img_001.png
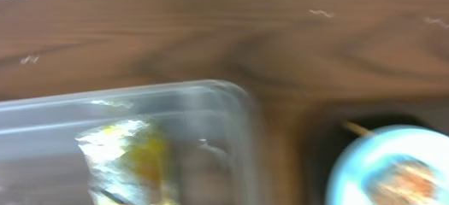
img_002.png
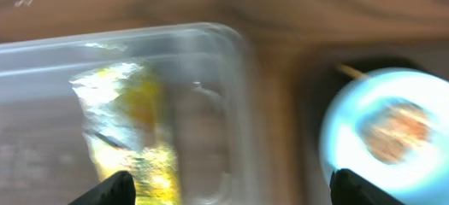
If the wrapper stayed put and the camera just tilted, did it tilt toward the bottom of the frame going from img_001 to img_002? yes
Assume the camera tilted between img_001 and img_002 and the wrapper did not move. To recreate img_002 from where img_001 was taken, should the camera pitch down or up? down
